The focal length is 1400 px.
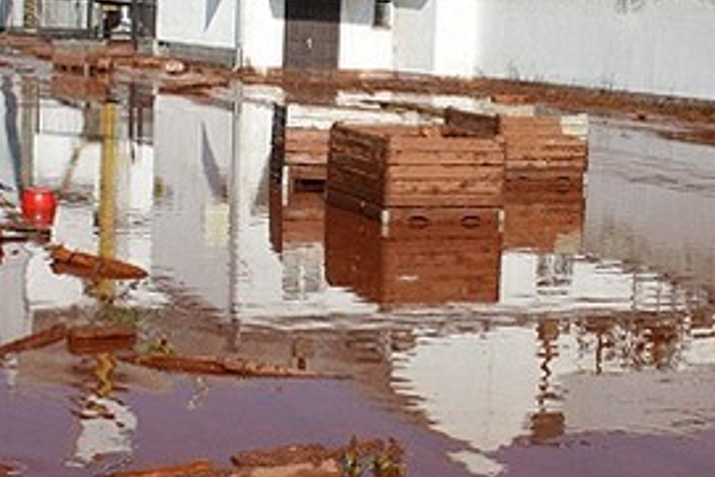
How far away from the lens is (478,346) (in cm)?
842

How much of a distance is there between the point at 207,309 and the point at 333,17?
30.9m

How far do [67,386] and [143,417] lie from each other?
68cm

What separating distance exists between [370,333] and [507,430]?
6.64 feet

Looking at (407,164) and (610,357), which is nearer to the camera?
(610,357)

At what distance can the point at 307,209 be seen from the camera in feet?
44.9

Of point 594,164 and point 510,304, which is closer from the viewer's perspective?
point 510,304

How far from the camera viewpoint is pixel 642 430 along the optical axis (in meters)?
6.83

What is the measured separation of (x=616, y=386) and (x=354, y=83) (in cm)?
2931

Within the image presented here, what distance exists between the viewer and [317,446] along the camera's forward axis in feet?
20.1

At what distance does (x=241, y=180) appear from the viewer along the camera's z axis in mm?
15723

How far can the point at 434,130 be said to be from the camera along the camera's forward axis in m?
13.6

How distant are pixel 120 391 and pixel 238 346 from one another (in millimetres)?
1209

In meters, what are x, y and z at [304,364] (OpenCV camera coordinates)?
(-0.29, 0.70, 7.78)

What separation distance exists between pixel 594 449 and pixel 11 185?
952 cm

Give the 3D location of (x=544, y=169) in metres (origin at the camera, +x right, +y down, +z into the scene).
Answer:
(2.08, -0.76, 15.43)

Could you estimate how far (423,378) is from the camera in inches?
300

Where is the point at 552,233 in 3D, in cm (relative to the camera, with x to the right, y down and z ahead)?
(183, -5, 1306)

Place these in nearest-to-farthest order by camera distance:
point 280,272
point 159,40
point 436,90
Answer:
point 280,272
point 436,90
point 159,40

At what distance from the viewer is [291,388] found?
23.9ft

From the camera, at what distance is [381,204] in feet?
41.0

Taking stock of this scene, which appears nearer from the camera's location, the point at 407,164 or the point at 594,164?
the point at 407,164

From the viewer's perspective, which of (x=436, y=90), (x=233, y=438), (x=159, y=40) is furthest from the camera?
(x=159, y=40)
